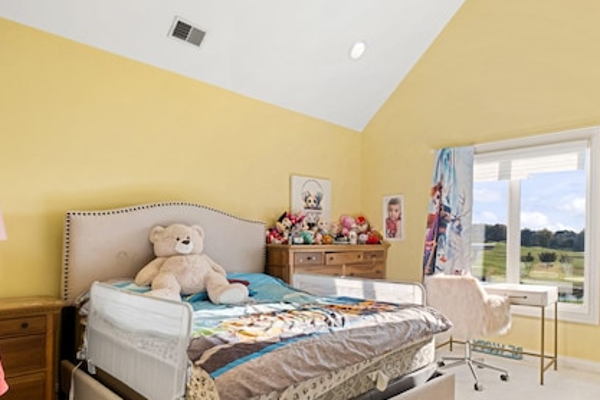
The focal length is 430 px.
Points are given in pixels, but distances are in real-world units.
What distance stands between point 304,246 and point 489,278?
1.89m

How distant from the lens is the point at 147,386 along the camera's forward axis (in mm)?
1995

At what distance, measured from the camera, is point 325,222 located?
4.85 m

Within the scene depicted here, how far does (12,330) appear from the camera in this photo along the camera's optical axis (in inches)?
101

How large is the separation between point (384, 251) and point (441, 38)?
7.73 ft

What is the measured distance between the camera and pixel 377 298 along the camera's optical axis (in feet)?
9.37

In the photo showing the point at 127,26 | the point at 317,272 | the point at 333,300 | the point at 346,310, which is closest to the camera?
the point at 346,310

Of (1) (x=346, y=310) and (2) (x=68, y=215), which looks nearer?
(1) (x=346, y=310)

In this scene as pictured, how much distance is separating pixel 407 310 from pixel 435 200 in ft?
7.62

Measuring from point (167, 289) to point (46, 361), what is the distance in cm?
75

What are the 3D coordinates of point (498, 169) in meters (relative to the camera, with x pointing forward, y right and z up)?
(4.12, 1.97, 0.31)

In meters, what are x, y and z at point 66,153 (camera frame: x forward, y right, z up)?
(3.31, -1.61, 0.31)

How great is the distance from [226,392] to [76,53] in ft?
9.38

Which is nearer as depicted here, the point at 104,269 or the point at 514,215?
the point at 104,269

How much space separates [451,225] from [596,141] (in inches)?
58.7

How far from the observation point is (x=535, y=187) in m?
3.86

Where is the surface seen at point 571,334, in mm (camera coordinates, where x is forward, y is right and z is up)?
(3469, 2397, -1183)

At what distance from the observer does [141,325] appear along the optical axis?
6.82 feet

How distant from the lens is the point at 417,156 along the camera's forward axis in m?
4.76

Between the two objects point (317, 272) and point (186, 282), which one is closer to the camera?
point (186, 282)

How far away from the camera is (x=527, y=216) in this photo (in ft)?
12.8

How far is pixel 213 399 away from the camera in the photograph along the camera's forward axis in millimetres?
1542

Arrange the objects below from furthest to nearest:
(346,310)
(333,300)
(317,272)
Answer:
(317,272) → (333,300) → (346,310)
